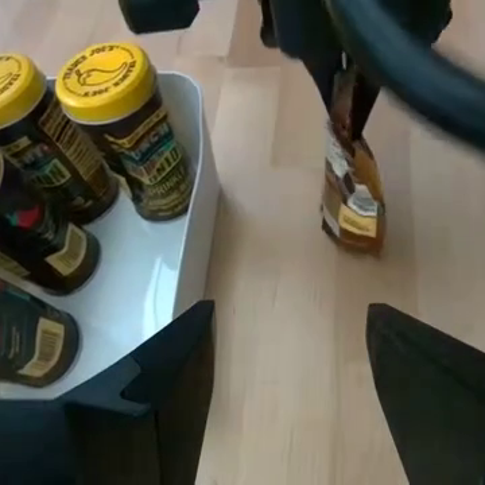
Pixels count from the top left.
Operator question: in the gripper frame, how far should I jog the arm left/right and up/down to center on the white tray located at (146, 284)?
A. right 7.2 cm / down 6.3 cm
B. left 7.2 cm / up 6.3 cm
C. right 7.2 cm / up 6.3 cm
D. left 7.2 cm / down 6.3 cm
D
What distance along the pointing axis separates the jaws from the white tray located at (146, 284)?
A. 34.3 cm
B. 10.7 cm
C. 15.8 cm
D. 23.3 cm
C
